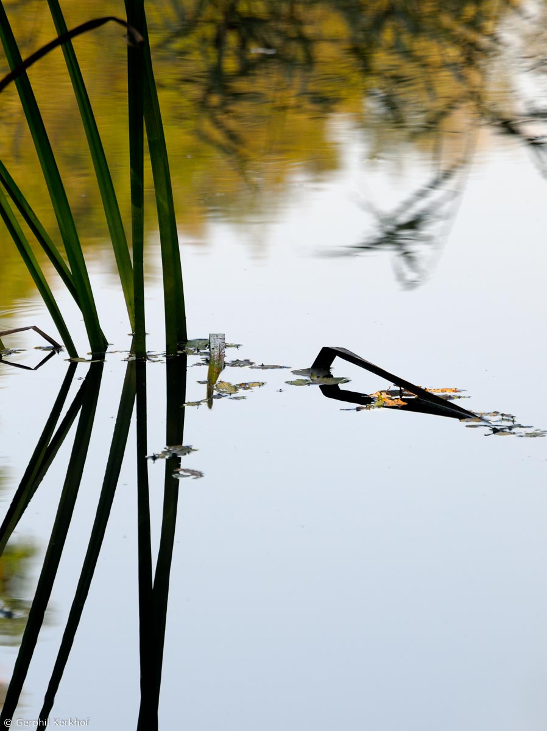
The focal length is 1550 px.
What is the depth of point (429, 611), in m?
1.14
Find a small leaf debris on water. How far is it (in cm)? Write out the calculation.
Position in the image: (317, 381)
Edge pixels: (285, 381), (349, 380)
Apparent span = √((349 - 285)² + (381 - 380)²) = 64 px
Actual span ≈ 6.5 cm
Depth = focal length · actual span / apparent span = 1550 · 6.5 / 64 = 157.4 cm
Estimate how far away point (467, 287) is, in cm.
190.2
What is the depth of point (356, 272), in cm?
199.3
